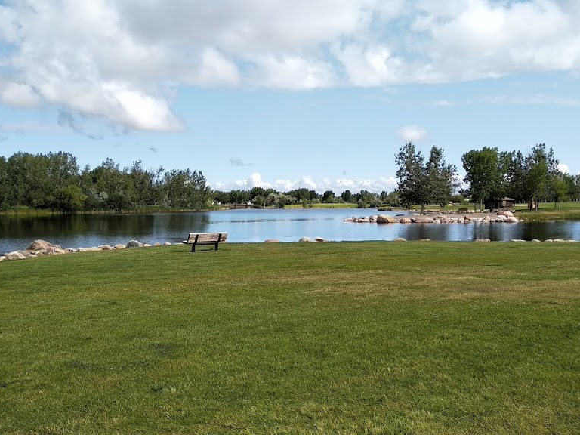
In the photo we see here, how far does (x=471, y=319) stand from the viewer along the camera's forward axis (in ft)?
23.5

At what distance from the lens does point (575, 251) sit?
17.1 metres

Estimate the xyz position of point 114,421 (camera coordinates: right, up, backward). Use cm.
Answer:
(-165, -193, -445)

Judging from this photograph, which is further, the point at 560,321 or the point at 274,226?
the point at 274,226

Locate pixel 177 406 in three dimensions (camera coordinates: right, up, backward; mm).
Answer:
(-1121, -1890, -4676)

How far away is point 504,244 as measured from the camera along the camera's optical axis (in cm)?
2126

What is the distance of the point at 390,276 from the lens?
11.9m

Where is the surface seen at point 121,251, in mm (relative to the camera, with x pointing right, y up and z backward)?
(-7435, -1493, -20859)

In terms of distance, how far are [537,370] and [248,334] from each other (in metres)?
3.88

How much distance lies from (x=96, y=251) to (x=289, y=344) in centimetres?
1894

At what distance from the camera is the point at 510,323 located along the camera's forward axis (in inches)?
272

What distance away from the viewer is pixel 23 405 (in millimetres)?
4912

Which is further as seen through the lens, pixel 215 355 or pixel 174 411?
pixel 215 355

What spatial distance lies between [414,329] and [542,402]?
8.26 ft

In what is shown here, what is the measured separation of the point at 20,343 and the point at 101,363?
6.03ft

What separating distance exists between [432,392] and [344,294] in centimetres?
484

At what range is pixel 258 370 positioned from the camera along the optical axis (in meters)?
5.49

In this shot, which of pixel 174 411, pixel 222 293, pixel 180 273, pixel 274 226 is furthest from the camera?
pixel 274 226

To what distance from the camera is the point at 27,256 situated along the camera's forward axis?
70.7ft

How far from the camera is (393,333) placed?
6.70 m

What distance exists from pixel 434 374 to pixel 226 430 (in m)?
2.41

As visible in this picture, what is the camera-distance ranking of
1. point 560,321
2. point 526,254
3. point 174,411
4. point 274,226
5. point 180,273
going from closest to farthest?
point 174,411 < point 560,321 < point 180,273 < point 526,254 < point 274,226

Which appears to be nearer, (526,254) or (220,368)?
(220,368)
